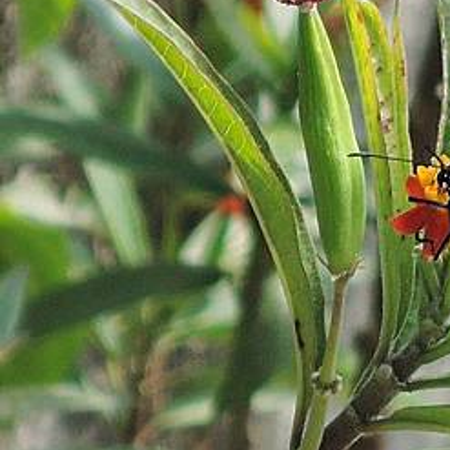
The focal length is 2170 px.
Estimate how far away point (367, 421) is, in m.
0.31
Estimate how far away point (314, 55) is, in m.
0.31
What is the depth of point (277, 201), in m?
0.31
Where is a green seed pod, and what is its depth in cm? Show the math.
Position in the image: (330, 146)
Opposite edges: (310, 8), (347, 270)
Apparent span = sqrt((347 - 310)^2 + (270 - 8)^2) = 265 px
Actual span ≈ 3.8 cm
Distance from the camera = focal length * actual span / apparent span = 2170 * 3.8 / 265 = 31.1 cm
